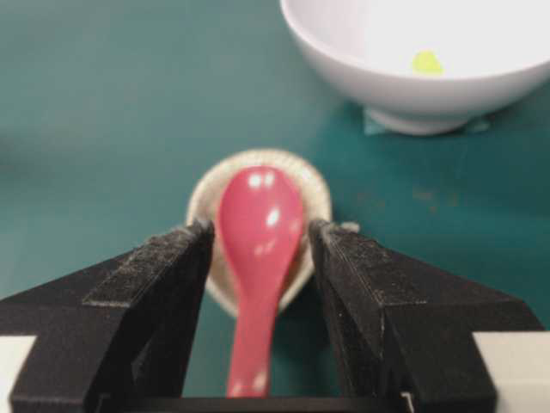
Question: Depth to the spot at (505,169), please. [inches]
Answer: 11.4

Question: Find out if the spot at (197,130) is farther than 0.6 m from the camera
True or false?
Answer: false

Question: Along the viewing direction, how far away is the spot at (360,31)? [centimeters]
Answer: 33.6

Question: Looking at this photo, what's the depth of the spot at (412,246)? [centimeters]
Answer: 26.1

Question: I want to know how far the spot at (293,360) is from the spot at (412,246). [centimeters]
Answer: 7.9

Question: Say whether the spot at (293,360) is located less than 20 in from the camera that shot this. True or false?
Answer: true

